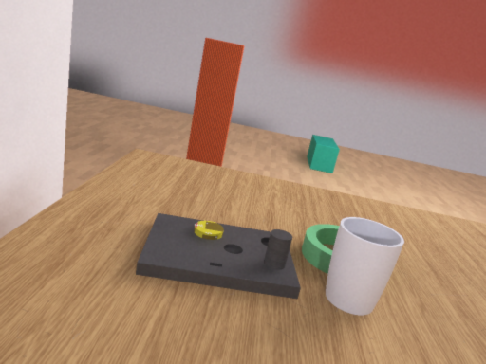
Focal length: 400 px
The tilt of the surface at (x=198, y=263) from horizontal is 0 deg.
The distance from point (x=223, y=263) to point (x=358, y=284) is 135 mm.
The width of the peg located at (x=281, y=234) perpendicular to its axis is 24 mm.
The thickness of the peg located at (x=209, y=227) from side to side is 34 mm.
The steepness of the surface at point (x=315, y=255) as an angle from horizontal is 90 deg.
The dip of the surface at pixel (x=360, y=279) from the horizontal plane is 86 deg.
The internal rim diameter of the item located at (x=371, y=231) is 57 mm.
